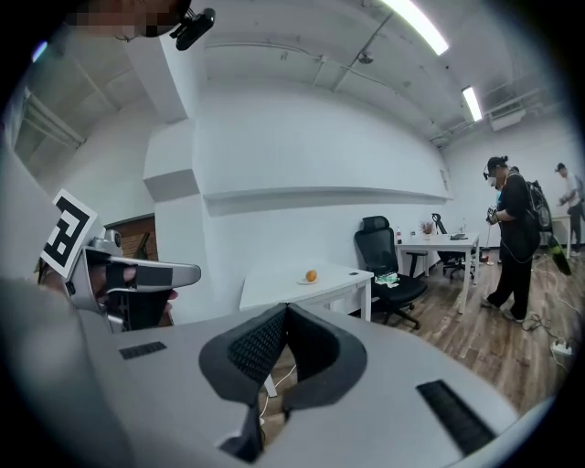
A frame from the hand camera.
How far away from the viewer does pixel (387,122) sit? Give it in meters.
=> Around 1.685 m
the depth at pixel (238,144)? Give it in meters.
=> Around 1.032 m
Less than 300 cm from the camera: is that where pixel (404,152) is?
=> Yep
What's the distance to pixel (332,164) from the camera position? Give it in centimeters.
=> Around 126.3 cm
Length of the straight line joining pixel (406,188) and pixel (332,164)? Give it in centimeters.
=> Around 127.5 cm
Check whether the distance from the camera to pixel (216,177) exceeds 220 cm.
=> Nope
